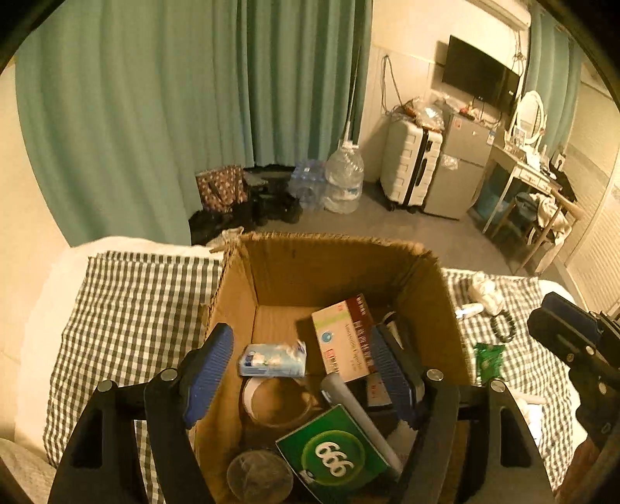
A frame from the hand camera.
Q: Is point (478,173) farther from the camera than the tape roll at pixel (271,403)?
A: Yes
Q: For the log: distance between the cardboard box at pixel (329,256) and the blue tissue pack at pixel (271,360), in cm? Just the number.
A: 12.8
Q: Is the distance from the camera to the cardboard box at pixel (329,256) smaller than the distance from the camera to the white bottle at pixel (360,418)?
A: No
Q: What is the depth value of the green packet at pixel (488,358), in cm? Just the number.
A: 26.8
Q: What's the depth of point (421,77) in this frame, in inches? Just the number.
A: 42.9
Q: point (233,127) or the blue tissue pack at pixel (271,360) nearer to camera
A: blue tissue pack at pixel (271,360)
